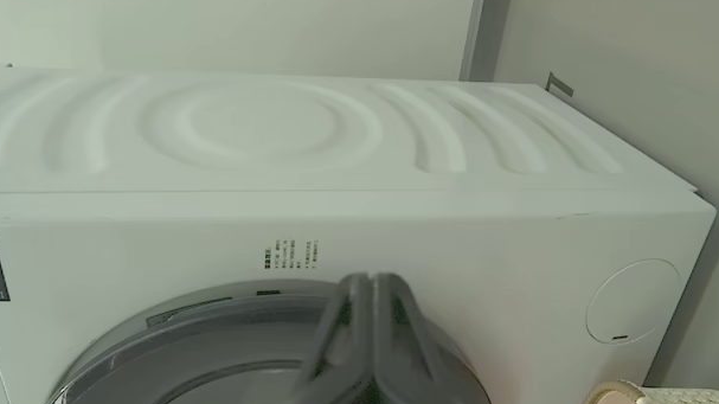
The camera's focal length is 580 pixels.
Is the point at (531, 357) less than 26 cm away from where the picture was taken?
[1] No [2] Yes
1
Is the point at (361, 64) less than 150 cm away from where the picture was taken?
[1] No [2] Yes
2
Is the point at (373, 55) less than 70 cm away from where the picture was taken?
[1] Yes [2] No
2
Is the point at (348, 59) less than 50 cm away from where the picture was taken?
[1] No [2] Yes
1
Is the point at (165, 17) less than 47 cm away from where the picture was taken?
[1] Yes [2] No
2
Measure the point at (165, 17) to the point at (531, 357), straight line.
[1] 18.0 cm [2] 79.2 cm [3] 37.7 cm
2
